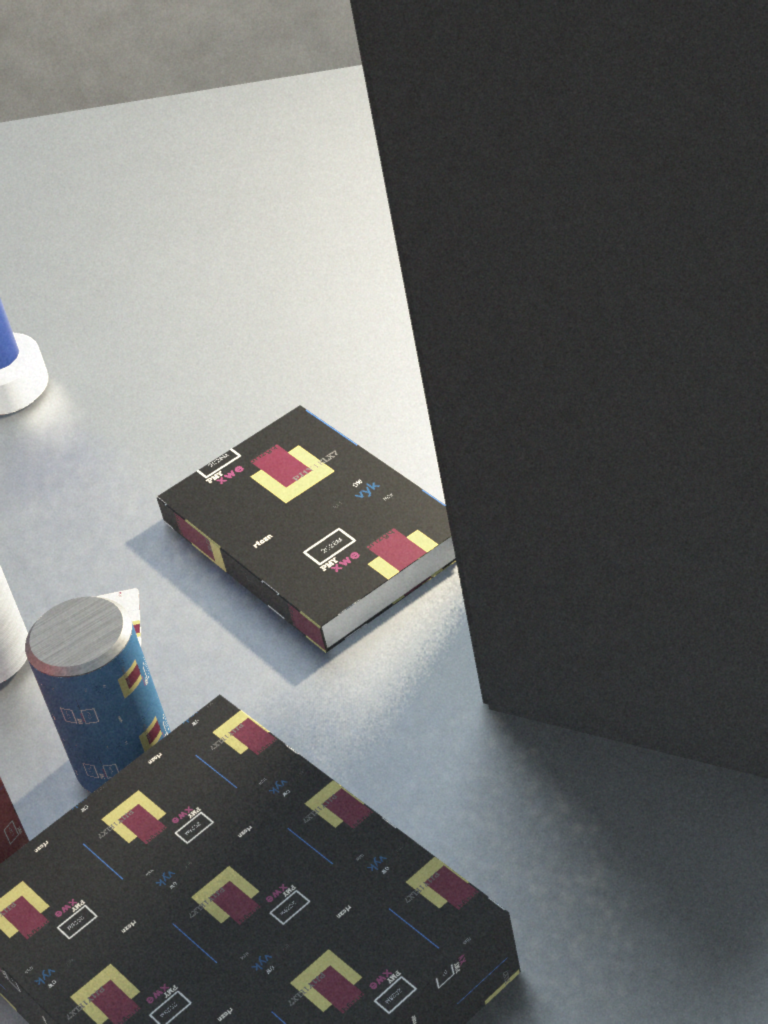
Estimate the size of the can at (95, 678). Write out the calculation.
Physical size ≈ 10.8 cm
Opposite edges: (64, 602), (130, 762)
Apparent size = sqrt((130 - 64)^2 + (762 - 602)^2) = 173 px
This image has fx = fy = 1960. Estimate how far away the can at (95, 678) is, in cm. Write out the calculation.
Distance from the camera = focal length * physical size / apparent size = 1960 * 10.8 / 173 = 122.4 cm
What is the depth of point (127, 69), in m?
3.573
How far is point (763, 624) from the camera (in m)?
1.078
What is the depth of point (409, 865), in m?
1.091
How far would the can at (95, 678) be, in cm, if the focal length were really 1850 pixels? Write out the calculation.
Distance from the camera = focal length * physical size / apparent size = 1850 * 10.8 / 173 = 115.5 cm
